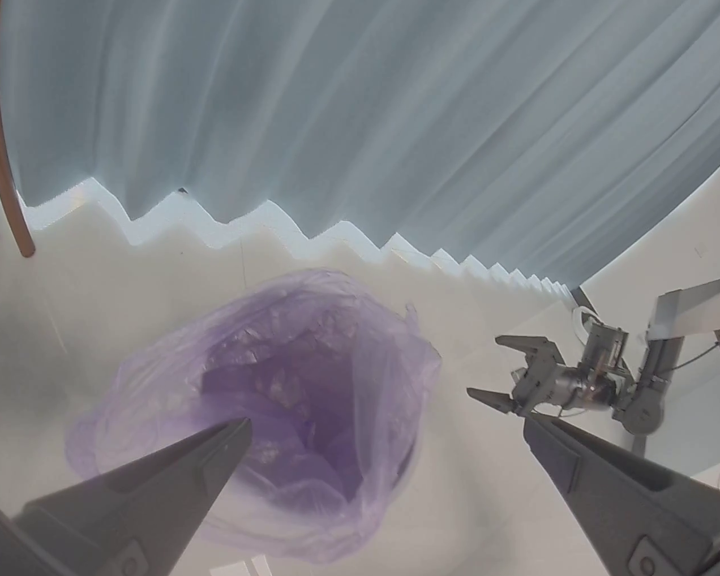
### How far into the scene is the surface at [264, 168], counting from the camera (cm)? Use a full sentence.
The surface at [264, 168] appears at a camera distance of 55.2 cm.

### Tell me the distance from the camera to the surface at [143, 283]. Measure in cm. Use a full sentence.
The camera depth at the surface at [143, 283] is 44.2 cm.

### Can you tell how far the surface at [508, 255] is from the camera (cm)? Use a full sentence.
The range from the camera to the surface at [508, 255] is 114.6 cm.

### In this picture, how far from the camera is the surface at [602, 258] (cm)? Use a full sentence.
Looking through the camera, the surface at [602, 258] is about 154.8 cm away.

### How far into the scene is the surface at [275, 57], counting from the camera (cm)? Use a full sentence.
The distance between the lens and the surface at [275, 57] is 35.5 cm.

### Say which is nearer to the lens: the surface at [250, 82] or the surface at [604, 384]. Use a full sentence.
Between the surface at [250, 82] and the surface at [604, 384], the one closer to the camera is the surface at [604, 384].

